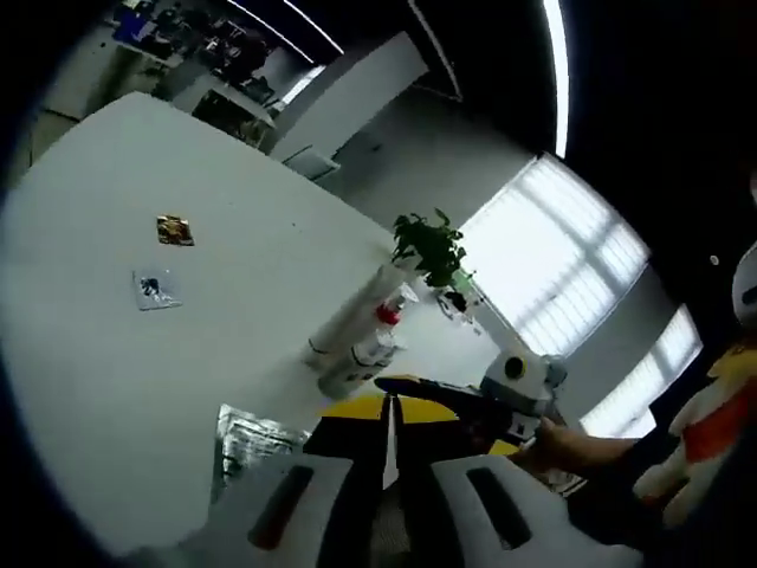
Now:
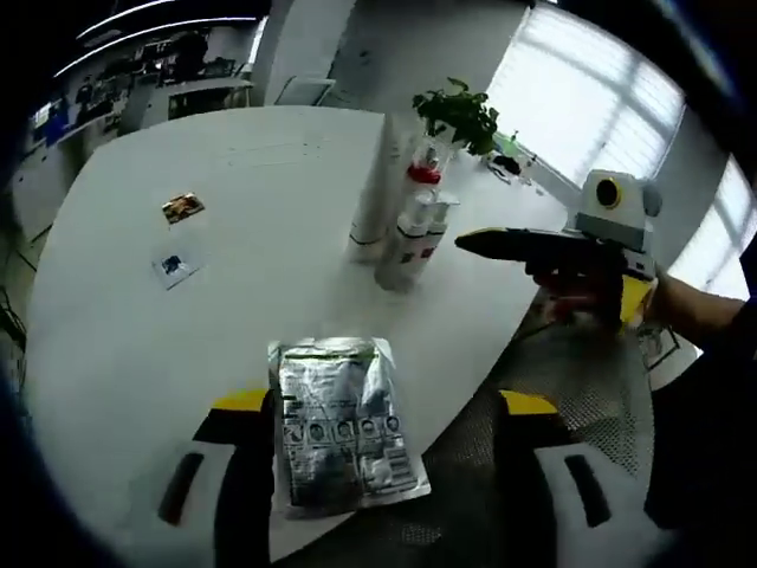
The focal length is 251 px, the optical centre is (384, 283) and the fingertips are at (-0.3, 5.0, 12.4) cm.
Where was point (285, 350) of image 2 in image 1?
[235, 419]
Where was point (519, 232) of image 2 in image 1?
[430, 384]
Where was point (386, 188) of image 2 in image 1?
[354, 318]
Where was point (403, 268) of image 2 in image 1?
[345, 384]
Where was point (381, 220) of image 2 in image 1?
[339, 338]
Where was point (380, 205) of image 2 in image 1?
[343, 327]
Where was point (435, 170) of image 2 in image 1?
[398, 315]
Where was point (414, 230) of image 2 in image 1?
[366, 360]
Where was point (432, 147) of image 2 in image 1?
[402, 293]
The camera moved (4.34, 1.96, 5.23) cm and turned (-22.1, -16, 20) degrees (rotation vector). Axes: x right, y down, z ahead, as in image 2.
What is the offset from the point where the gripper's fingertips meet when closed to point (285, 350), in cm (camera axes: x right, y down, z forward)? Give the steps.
Same point in image 1: (235, 419)
Lens distortion: too large to triangulate
Depth ≈ 21.2 cm
Right of the camera ≈ -9.1 cm
Down from the camera ≈ 6.2 cm
From the fingertips = (right, down, depth) - fingertips = (-9.1, 6.2, 21.2) - (-0.3, 5.0, 12.4) = (-8.8, 1.2, 8.8) cm
Would the fingertips close on that exact spot? no
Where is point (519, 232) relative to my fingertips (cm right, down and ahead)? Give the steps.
Same point in image 1: (430, 384)
Lens distortion: too large to triangulate
Depth ≈ 19.4 cm
Right of the camera ≈ 11.9 cm
Down from the camera ≈ -4.5 cm
From the fingertips = (right, down, depth) - fingertips = (11.9, -4.5, 19.4) - (-0.3, 5.0, 12.4) = (12.2, -9.5, 7.0) cm
Would the fingertips close on that exact spot? no
